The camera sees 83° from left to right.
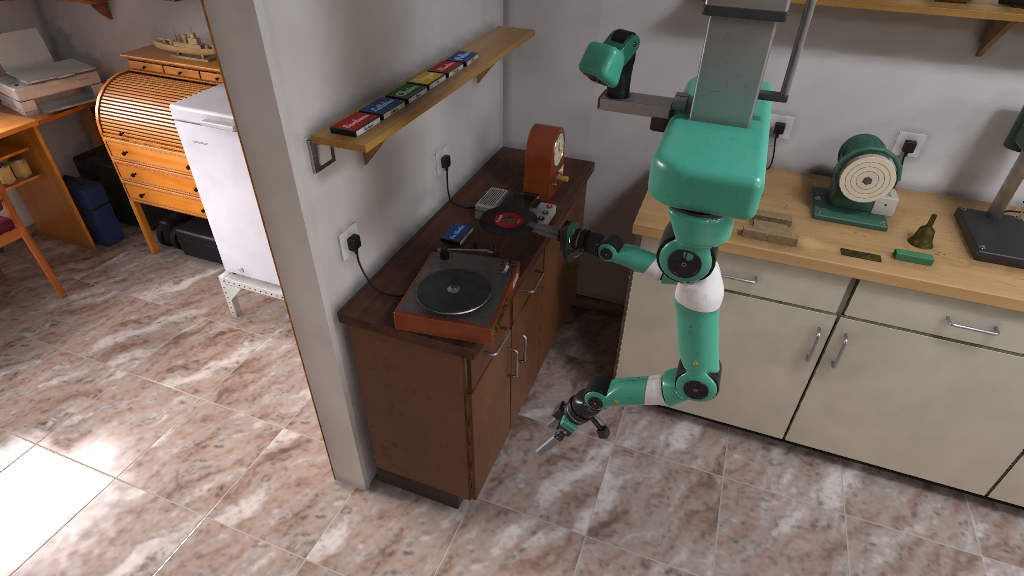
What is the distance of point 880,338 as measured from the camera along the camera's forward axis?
1.817m

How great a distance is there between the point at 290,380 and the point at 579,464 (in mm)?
1274

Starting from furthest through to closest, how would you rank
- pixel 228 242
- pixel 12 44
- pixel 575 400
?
pixel 12 44 > pixel 228 242 > pixel 575 400

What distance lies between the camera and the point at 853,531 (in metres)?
1.984

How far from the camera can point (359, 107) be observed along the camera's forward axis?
1.507 metres

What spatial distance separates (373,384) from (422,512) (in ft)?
1.809

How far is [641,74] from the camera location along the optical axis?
2215 millimetres

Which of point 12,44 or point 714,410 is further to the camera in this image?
point 12,44

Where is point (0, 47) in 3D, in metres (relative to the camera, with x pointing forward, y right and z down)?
(2.968, -2.597, -1.221)

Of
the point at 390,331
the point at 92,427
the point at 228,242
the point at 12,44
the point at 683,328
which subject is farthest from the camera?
the point at 12,44

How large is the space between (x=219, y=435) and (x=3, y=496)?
2.298 ft

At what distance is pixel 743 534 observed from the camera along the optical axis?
1970mm

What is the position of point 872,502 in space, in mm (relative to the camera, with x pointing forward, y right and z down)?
(2074, 1279, 761)

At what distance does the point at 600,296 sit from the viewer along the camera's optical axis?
287.2 cm

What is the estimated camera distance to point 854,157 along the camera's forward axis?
181.3 centimetres

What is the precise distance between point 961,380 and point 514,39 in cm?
182.0

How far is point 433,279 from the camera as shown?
5.354 ft

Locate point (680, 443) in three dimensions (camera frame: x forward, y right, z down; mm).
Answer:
(2270, 654, 604)

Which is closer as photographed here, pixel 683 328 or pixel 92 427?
pixel 683 328

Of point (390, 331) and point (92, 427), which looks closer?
point (390, 331)

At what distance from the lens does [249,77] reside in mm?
1233

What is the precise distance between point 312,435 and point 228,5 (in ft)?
5.286

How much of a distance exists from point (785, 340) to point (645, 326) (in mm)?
462
